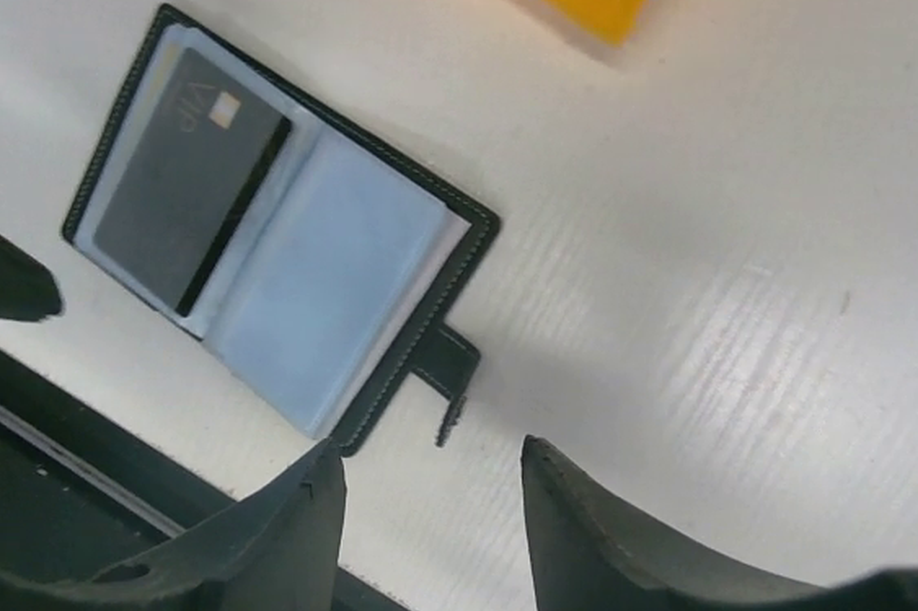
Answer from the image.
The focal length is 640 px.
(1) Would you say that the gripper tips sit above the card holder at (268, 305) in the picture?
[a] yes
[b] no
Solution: b
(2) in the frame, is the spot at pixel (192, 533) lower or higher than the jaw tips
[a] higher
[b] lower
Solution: b
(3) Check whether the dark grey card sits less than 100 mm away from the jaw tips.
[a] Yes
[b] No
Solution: b
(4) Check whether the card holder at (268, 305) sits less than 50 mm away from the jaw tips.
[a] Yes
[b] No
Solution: b
